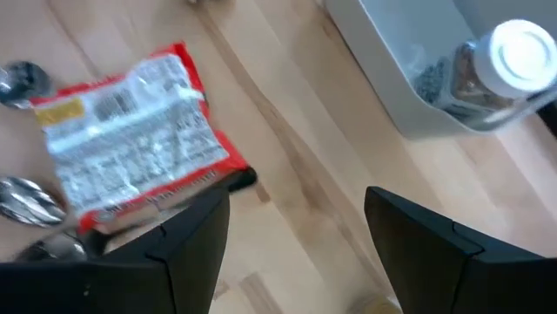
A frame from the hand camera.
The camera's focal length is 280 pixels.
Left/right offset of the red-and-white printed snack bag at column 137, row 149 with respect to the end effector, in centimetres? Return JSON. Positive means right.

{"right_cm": -11.9}

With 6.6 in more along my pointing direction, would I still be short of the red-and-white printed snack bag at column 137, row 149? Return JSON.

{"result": false}

